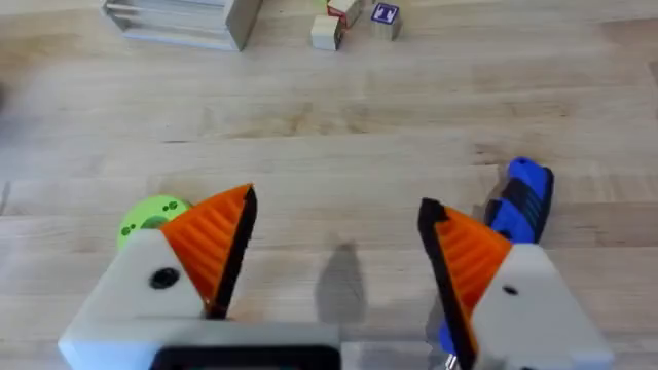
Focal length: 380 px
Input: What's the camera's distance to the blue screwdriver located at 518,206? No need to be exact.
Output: About 36 centimeters
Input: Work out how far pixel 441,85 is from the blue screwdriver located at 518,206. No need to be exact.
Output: About 17 centimeters
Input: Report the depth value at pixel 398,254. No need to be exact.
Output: About 39 centimeters
